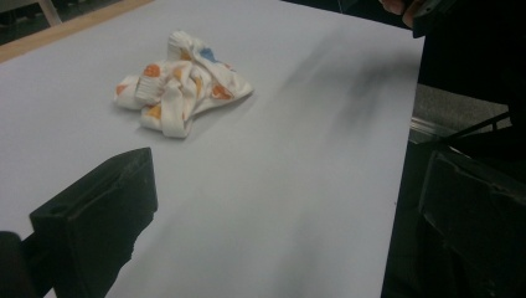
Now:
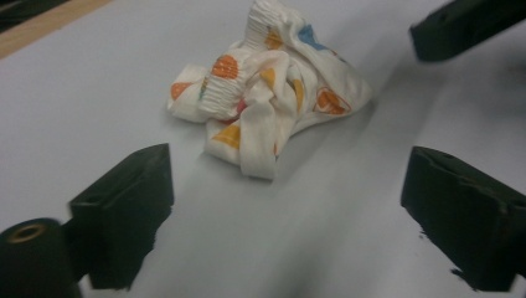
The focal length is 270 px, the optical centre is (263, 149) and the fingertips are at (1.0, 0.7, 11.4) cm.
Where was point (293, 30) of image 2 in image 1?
[195, 49]
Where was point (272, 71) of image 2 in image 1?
[180, 71]
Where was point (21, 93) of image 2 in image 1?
out of view
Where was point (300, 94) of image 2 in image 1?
[199, 86]
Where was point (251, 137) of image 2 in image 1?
[168, 110]
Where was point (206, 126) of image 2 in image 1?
[141, 111]
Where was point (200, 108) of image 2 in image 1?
[136, 96]
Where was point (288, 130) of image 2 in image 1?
[191, 106]
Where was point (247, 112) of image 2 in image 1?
[165, 95]
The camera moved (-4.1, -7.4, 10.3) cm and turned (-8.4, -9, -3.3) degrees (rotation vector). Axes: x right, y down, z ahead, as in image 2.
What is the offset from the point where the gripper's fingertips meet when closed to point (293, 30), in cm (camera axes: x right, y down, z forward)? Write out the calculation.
In image 1: (195, 49)
Lens distortion: small
With the camera's turn undone = (195, 49) rotated by (8.4, 9, 3.3) degrees = (243, 2)
Shift in x = 243 - 293 = -50 px
Pixels from centre = 243 - 263 = -20 px
Depth = (focal length * move right - pixels from centre * move ahead) / shift = (270 * (-4.1) - (-20) * 10.3) / (-50) = (-1107 - (-206)) / (-50) = -901 / (-50) = 18.0 cm
Right of the camera = (x - centre x) * depth / focal length = (293 - 263) * 18.0 / 270 = 2.0 cm
Down from the camera = (y - centre y) * depth / focal length = (30 - 149) * 18.0 / 270 = -7.9 cm
Offset = (right, down, depth) - fingertips = (2.0, -7.9, 18.0) - (1.0, 0.7, 11.4) = (1.0, -8.6, 6.6) cm
Would the fingertips close on that exact spot? no
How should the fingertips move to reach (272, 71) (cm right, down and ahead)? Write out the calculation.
In image 1: (180, 71)
Lens distortion: small
With the camera's turn undone = (180, 71) rotated by (8.4, 9, 3.3) degrees = (227, 26)
Shift in x = 227 - 272 = -45 px
Pixels from centre = 227 - 263 = -36 px
Depth = (focal length * move right - pixels from centre * move ahead) / shift = (270 * (-4.1) - (-36) * 10.3) / (-45) = (-1107 - (-370.8)) / (-45) = -736.2 / (-45) = 16.4 cm
Right of the camera = (x - centre x) * depth / focal length = (272 - 263) * 16.4 / 270 = 0.5 cm
Down from the camera = (y - centre y) * depth / focal length = (71 - 149) * 16.4 / 270 = -4.7 cm
Offset = (right, down, depth) - fingertips = (0.5, -4.7, 16.4) - (1.0, 0.7, 11.4) = (-0.5, -5.4, 5.0) cm
Would the fingertips close on that exact spot? no
